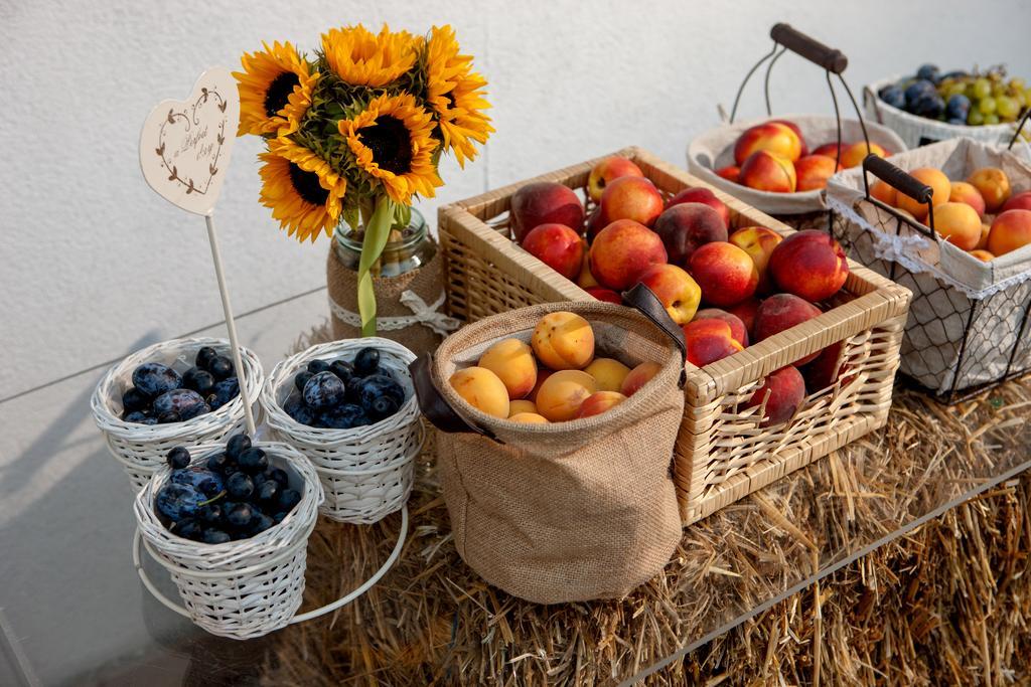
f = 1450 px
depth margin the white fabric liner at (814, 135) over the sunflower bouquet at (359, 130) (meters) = 0.50
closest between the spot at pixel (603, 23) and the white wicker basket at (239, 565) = white wicker basket at (239, 565)
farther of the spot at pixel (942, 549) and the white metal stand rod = spot at pixel (942, 549)
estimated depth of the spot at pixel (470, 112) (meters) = 1.29
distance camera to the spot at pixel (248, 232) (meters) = 1.93
